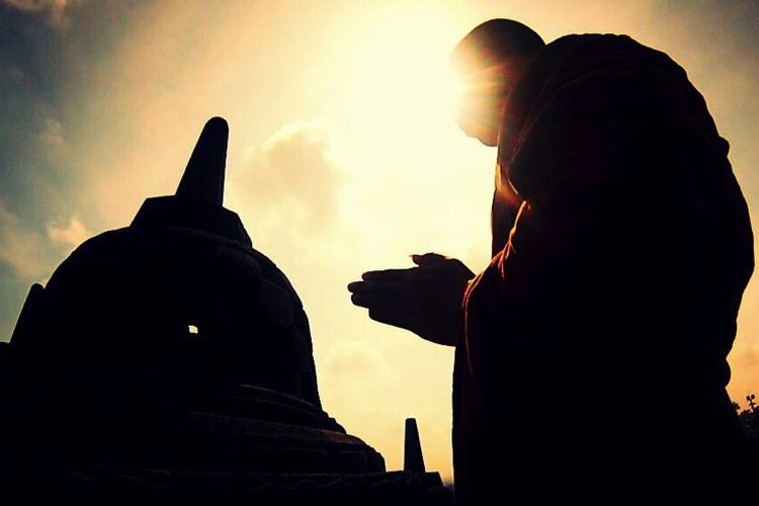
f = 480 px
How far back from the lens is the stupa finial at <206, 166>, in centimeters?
433.8 cm from the camera.
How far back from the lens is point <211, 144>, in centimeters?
449.8 cm from the camera.
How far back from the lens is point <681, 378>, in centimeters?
48.6 cm from the camera.
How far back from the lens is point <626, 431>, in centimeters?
48.8 cm from the camera.
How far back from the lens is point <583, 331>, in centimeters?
48.5 cm from the camera.
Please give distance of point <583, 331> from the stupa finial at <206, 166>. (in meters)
4.330 m
